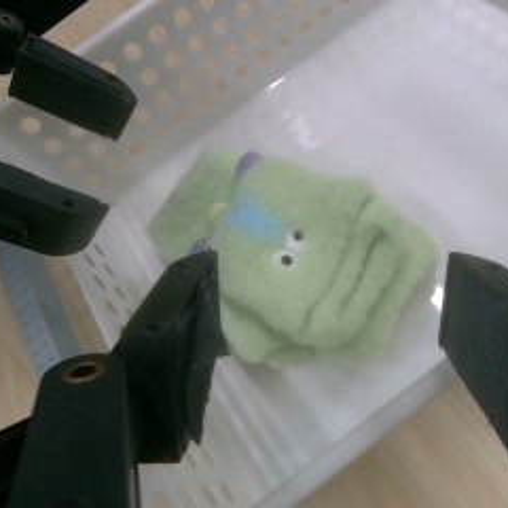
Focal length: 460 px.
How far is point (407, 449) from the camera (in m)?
0.186
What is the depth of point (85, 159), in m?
0.249
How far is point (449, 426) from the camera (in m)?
0.185
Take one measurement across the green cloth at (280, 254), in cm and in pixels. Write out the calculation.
Actual span ≈ 11.7 cm
Edge pixels: (178, 186), (393, 329)
Apparent span = √((393 − 178)² + (329 − 186)²) = 258 px
